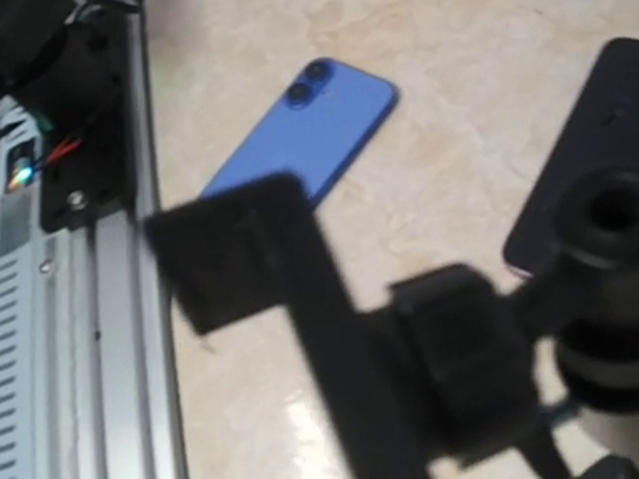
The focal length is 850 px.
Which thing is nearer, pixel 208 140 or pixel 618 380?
pixel 618 380

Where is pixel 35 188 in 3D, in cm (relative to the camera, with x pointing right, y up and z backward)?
(-19.7, 3.5, -57.1)

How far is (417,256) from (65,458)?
22.0 centimetres

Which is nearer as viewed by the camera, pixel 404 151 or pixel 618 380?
pixel 618 380

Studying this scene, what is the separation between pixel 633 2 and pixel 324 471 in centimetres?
30.5

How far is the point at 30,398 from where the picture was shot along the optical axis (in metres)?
0.48

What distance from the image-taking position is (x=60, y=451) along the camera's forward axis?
17.76 inches

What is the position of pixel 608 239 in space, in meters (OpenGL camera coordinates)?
(0.038, 0.000, -0.110)

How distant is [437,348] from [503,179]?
1.105 ft

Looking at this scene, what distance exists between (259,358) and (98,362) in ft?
0.35

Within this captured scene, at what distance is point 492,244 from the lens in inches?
16.22

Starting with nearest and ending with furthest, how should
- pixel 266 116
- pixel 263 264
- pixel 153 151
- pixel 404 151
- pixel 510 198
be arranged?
pixel 263 264 → pixel 510 198 → pixel 404 151 → pixel 266 116 → pixel 153 151

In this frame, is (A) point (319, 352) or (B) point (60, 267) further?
(B) point (60, 267)

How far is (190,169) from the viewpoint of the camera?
20.59 inches

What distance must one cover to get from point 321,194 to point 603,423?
33.3 cm

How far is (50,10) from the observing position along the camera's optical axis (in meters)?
0.48

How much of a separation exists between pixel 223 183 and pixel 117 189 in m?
0.07

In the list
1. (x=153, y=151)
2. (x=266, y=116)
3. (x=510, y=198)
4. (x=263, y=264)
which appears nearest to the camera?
(x=263, y=264)

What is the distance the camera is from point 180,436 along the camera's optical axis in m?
0.43

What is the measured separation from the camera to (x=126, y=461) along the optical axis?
1.415 feet

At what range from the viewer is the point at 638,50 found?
0.42m

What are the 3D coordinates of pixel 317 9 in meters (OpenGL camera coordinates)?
(-0.001, 0.153, -0.551)

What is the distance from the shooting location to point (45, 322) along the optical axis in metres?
0.50
